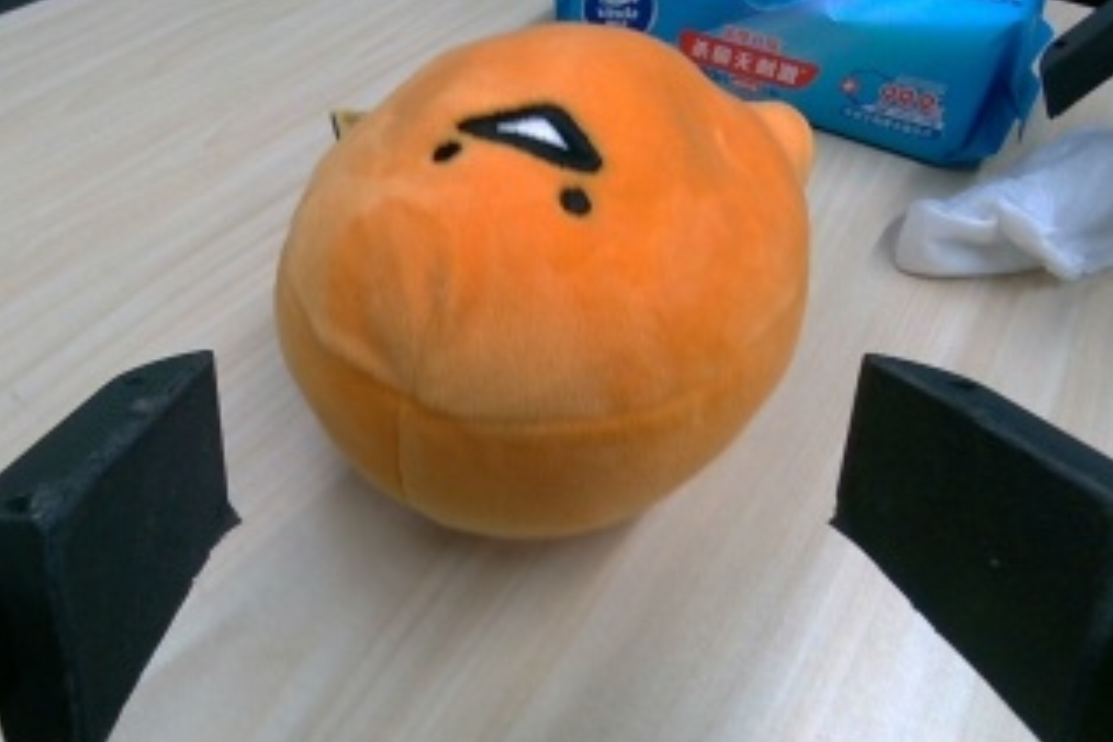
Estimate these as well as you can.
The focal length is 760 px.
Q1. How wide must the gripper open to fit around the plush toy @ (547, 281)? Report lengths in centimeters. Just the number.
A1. 10.2

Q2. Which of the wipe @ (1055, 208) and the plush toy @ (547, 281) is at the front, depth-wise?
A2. plush toy

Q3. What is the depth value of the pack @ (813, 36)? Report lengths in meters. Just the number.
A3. 0.304

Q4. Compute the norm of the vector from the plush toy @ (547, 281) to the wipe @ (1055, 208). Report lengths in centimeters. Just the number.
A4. 23.7

